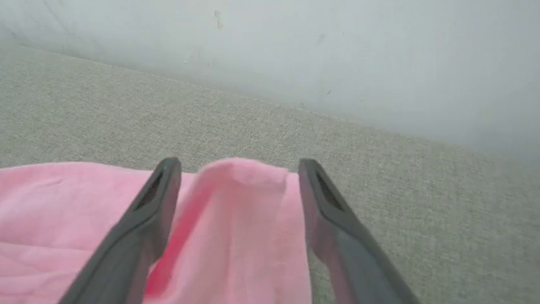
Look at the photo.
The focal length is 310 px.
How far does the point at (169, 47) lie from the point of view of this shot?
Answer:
About 34.6 centimetres
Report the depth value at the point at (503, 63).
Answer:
About 24.4 centimetres
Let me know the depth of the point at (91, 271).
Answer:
About 6.5 centimetres
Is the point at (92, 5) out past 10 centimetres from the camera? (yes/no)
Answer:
Yes
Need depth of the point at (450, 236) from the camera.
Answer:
About 17.9 centimetres
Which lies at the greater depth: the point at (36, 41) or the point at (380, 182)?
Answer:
The point at (36, 41)
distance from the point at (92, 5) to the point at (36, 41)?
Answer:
About 17.3 centimetres
